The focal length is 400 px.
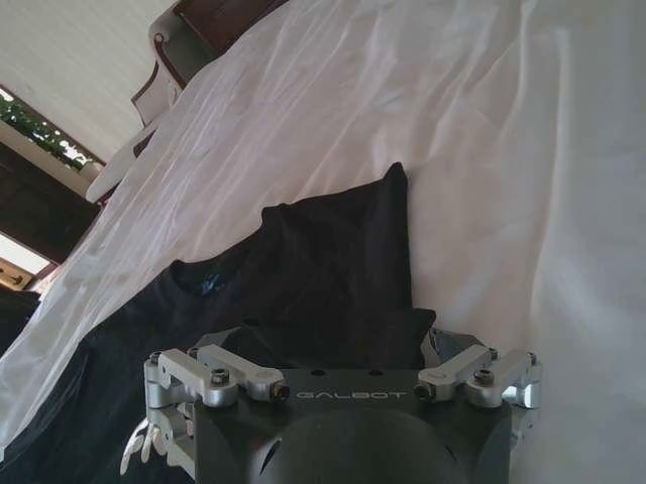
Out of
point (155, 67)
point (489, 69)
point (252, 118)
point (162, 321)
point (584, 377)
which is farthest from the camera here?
point (155, 67)

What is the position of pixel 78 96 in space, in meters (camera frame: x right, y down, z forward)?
(-2.310, -1.445, 3.779)

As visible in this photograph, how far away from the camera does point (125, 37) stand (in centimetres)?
336.8

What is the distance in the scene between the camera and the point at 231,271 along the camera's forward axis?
44.0 centimetres

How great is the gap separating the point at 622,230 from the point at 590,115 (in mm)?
88

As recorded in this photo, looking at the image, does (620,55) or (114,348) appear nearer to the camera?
(620,55)

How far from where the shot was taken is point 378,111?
452mm

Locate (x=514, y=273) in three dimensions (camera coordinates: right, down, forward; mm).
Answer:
(114, 16, 228)

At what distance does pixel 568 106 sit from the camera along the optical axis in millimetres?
259

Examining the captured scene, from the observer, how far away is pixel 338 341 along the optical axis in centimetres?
28.5

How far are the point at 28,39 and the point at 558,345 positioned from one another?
4.57 meters

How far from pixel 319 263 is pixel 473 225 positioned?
0.460 ft

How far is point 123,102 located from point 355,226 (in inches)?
164.10

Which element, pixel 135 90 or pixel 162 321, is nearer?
pixel 162 321

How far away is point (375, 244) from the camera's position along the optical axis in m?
0.32

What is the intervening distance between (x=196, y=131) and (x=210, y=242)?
55.4 centimetres

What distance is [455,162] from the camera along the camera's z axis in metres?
0.30

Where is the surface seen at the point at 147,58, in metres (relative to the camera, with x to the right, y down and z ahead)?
(-1.505, -1.656, 3.472)

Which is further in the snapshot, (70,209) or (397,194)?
(70,209)

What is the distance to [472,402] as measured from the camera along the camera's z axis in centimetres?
12.2

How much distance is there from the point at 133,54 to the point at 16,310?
7.835ft

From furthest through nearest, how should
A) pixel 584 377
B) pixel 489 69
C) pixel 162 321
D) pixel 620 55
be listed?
pixel 162 321 → pixel 489 69 → pixel 620 55 → pixel 584 377

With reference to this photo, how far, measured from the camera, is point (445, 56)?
419 millimetres
